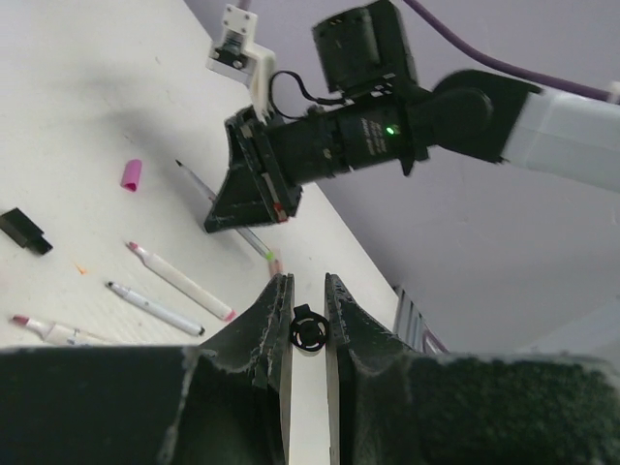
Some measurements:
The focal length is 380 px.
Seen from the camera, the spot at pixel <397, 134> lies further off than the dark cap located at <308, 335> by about 176 mm.
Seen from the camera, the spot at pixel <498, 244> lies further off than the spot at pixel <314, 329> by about 503 mm.
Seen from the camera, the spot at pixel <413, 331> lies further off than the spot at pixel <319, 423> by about 287 mm.
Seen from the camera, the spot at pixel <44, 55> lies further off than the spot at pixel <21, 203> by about 72 mm.
